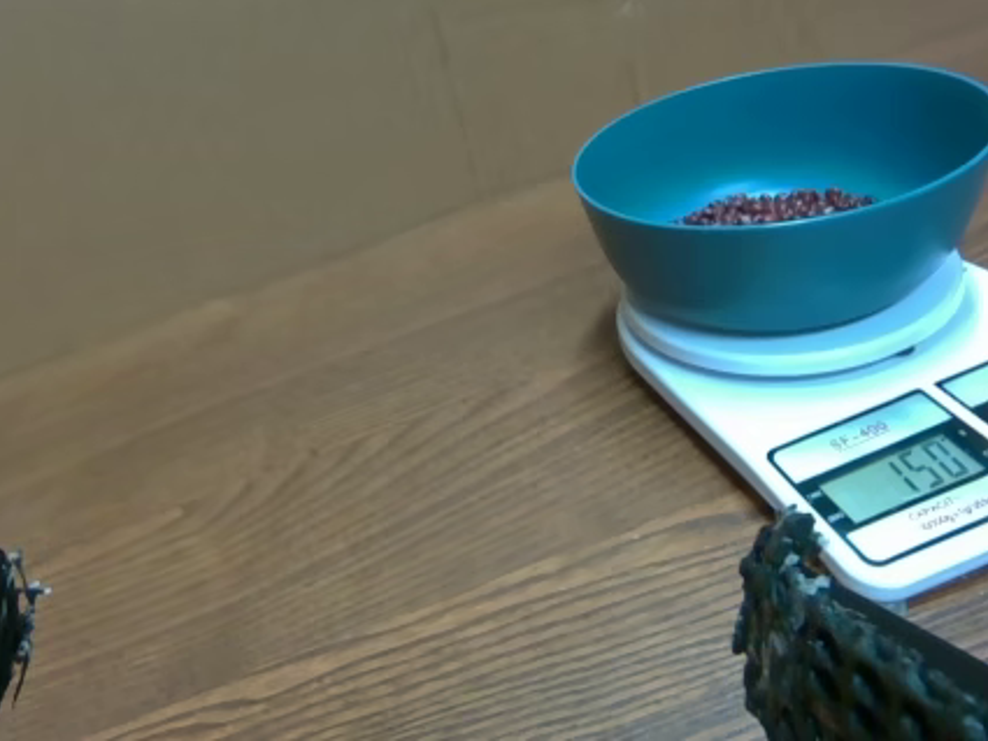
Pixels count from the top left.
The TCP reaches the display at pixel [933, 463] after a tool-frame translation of 19.0 cm right, 8.7 cm down and 14.3 cm forward.
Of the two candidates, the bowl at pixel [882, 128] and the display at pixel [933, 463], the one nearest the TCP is the display.
